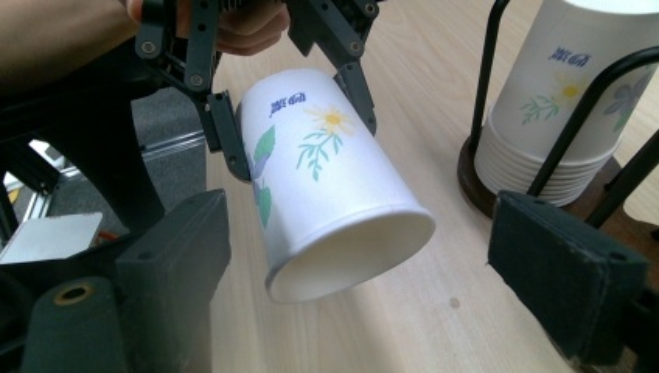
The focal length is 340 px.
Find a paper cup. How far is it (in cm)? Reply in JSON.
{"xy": [347, 223], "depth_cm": 9.4}
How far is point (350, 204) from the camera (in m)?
0.097
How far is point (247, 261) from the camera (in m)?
0.239
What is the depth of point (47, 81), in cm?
31.0
